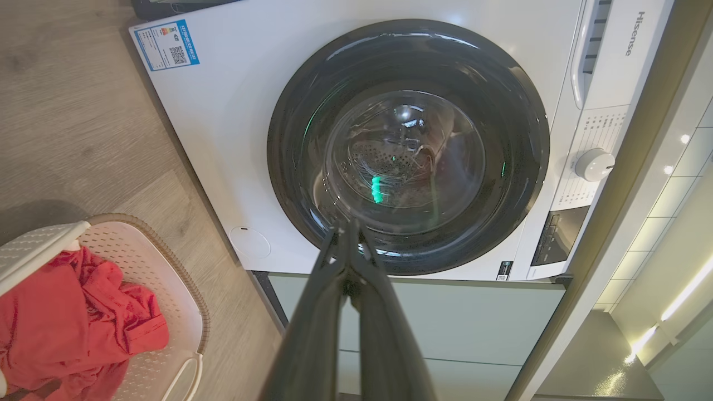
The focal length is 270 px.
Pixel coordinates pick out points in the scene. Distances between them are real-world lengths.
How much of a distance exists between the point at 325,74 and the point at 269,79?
0.346 ft

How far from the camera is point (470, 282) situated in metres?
0.67

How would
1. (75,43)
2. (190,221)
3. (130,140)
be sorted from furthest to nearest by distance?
(190,221) → (130,140) → (75,43)

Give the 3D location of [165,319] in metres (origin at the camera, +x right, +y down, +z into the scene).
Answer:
(-0.316, 0.212, 0.444)

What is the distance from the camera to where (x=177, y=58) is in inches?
18.39

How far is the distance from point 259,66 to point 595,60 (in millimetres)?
500

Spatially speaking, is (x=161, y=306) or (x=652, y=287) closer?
(x=161, y=306)

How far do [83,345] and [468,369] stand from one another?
104.0 centimetres

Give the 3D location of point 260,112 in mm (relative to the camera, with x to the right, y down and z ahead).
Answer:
(-170, -145, 491)

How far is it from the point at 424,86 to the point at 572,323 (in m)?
0.75

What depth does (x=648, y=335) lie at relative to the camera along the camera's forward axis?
1.15 metres

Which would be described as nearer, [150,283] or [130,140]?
[150,283]

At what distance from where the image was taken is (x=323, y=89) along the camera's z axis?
43.3cm

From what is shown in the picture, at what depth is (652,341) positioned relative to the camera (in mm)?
1125

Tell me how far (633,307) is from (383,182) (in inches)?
61.94

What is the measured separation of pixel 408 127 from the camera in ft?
1.59

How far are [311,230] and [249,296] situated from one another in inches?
17.00

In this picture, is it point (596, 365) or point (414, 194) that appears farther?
point (596, 365)

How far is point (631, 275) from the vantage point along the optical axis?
1.25m

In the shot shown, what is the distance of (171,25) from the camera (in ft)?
1.44

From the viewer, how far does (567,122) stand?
422mm

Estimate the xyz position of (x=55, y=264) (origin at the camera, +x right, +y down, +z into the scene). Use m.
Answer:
(-0.392, 0.094, 0.335)

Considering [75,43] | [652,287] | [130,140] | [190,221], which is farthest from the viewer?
[652,287]
